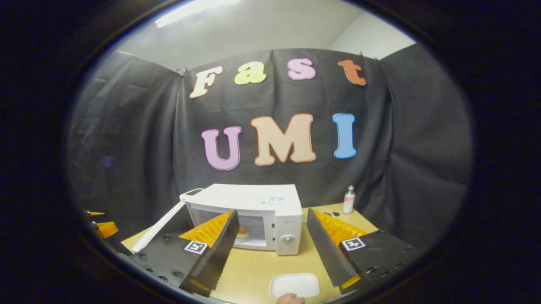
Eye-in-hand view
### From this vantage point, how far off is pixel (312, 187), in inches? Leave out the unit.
32.3

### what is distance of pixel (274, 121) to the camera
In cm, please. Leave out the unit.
80.9

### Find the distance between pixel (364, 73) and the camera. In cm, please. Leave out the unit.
68.3

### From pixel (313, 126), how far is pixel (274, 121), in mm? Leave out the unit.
243

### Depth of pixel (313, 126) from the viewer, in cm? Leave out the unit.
79.3

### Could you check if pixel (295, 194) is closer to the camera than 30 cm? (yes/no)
No

